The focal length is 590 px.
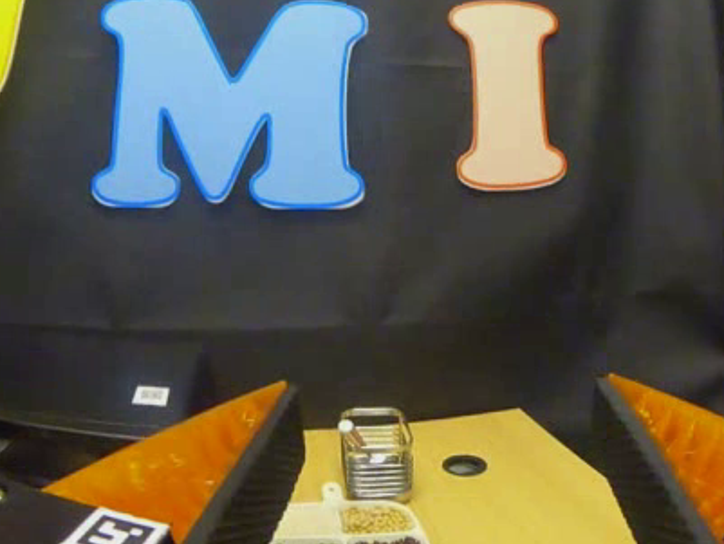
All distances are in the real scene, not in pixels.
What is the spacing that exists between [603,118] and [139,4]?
0.67 m

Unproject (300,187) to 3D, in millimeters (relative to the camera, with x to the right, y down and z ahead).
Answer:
(-76, -115, 698)

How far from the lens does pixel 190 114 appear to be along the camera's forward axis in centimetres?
65.4

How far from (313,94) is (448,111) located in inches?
7.06

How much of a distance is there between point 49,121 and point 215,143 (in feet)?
0.73

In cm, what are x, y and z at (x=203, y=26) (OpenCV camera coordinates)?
(-20.5, -32.7, 63.0)

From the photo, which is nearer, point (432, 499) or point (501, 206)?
point (432, 499)

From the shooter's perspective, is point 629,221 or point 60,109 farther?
point 629,221

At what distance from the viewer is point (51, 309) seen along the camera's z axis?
2.237ft

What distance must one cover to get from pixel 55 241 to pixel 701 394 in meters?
1.02

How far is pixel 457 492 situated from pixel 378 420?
135mm

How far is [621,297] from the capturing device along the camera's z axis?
2.716 ft

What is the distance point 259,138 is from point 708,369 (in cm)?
82.4

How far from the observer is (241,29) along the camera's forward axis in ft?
2.10

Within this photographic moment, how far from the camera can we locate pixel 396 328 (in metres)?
0.77

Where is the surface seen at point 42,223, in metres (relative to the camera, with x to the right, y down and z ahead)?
(-0.407, -0.046, 0.656)

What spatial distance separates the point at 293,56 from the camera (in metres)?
0.66

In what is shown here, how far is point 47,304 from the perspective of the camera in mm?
680

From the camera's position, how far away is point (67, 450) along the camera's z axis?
404 mm

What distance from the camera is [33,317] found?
0.68 m

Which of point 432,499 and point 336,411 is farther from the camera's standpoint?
point 336,411
